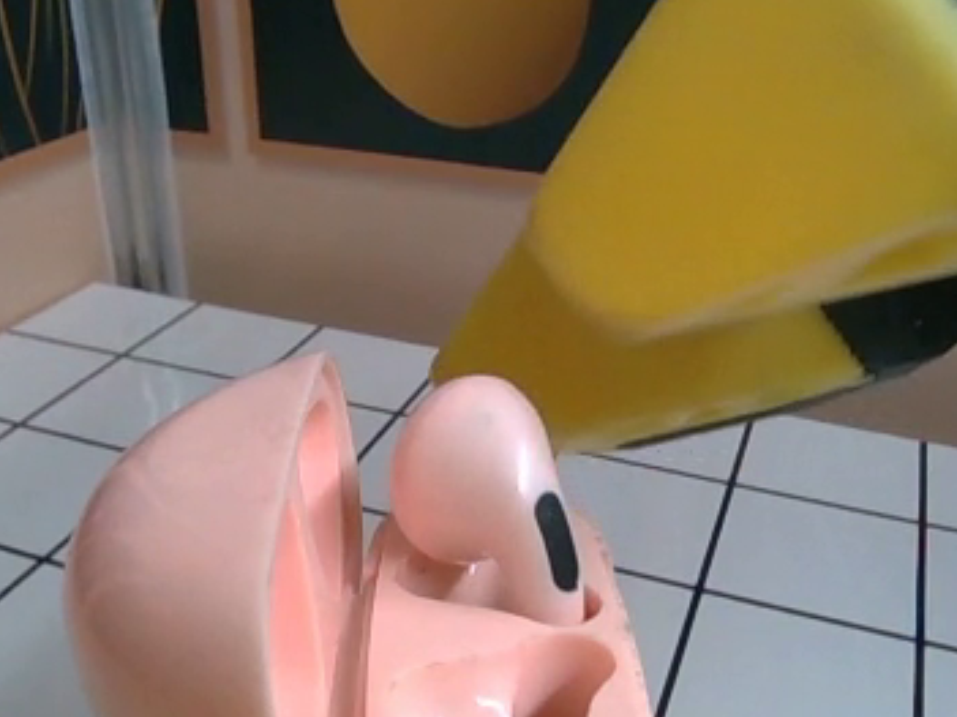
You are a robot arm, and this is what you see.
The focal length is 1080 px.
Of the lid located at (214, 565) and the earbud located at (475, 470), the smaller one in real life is the earbud.
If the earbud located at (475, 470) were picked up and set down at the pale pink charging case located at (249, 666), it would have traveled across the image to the left.
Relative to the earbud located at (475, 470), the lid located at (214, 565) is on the left in the image.
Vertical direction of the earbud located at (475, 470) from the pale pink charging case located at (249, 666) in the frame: up
